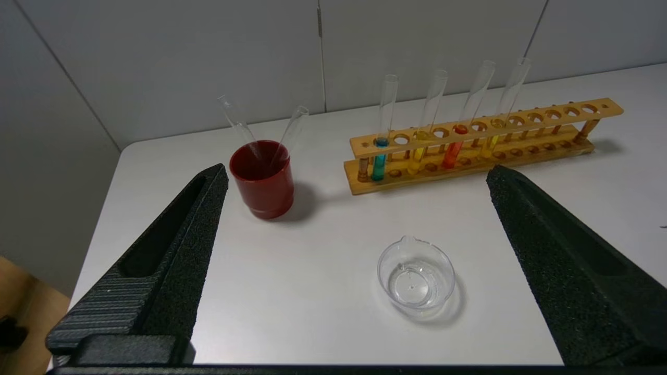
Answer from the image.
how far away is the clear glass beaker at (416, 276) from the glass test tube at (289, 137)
The distance of the glass test tube at (289, 137) from the clear glass beaker at (416, 276) is about 0.316m.

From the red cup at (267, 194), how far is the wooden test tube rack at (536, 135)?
The distance from the red cup at (267, 194) to the wooden test tube rack at (536, 135) is 0.454m.

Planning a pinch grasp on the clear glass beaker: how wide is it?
To fit around the clear glass beaker, the fingers should spread 0.095m.

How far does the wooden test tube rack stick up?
As it sits, the wooden test tube rack is 0.086m tall.

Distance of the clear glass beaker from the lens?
The clear glass beaker sits 0.421m from the camera.

